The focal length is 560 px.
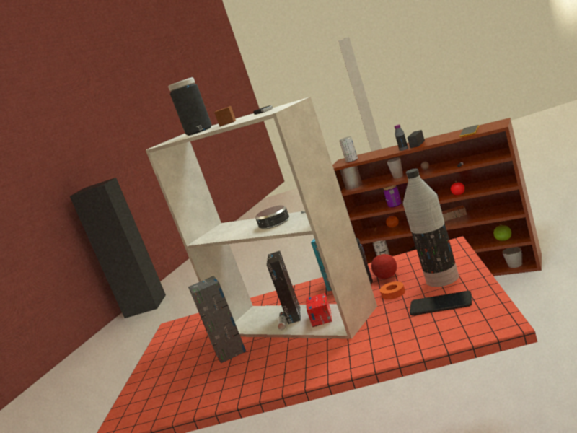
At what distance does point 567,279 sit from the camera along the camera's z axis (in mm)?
2510

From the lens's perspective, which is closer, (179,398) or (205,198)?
(179,398)

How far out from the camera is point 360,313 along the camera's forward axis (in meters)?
1.415

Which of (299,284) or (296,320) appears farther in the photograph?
(299,284)

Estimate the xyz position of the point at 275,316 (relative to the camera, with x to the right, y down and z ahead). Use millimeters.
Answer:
(-36, 287, 1613)

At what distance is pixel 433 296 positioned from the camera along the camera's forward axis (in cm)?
141.4

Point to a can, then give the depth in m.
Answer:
[272,217], 1.423 m

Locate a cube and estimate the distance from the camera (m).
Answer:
[225,116], 1.380 m

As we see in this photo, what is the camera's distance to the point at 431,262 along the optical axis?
1.457 metres

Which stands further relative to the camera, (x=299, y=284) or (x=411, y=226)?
(x=299, y=284)

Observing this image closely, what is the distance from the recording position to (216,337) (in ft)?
4.773

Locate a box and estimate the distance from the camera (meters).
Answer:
[217,319], 1.449 meters

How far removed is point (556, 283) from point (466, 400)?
85.8 centimetres

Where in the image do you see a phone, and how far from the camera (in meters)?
(441, 303), 1.370 meters

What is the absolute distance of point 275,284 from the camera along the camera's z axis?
4.937 ft

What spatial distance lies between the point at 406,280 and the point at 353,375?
0.440 metres

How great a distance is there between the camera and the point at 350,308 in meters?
1.377

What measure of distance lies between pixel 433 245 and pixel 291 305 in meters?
0.409

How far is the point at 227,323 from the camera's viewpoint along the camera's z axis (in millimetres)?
1460

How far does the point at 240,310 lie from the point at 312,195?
1.811 feet

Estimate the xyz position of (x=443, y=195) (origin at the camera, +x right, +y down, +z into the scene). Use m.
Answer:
(0.770, -0.106, 2.796)
